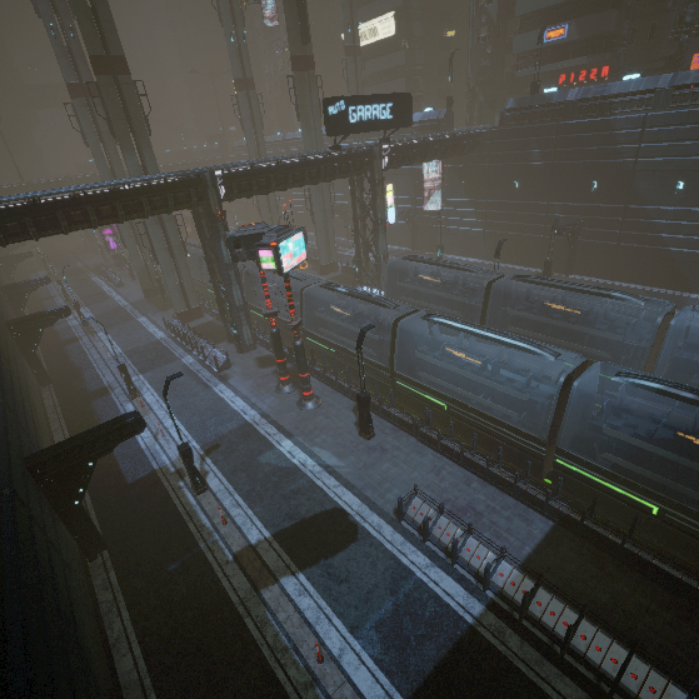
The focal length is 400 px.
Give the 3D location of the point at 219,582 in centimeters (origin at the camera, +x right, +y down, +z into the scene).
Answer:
(-451, 807, 1356)

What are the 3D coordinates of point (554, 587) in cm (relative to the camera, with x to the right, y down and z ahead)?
(639, 743, 1240)

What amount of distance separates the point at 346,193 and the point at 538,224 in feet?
88.0

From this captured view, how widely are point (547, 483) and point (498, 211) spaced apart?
29.6 meters

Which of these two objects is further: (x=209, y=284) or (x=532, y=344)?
(x=209, y=284)

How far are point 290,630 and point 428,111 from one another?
150ft

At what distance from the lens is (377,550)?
14.1 meters

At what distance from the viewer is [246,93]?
4290cm

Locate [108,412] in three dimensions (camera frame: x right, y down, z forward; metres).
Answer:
(-14.59, 3.80, 23.84)

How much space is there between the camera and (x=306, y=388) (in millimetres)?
21771

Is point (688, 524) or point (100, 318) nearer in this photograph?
point (688, 524)

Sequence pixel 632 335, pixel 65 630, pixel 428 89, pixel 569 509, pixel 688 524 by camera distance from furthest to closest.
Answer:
pixel 428 89
pixel 632 335
pixel 569 509
pixel 688 524
pixel 65 630

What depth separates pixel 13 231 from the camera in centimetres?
1865

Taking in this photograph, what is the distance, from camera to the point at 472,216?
136 ft

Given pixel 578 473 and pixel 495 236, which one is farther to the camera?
pixel 495 236

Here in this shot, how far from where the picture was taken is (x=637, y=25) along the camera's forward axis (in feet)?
120

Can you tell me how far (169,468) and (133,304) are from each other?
28.6 m

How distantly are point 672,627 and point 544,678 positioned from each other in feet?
13.4

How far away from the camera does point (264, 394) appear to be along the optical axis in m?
23.8

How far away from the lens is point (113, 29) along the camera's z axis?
26.4 meters

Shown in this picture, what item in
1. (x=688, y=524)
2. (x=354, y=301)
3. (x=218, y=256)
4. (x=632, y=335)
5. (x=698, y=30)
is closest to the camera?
(x=688, y=524)

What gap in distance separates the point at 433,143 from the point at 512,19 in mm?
22772

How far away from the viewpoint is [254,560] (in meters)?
14.1
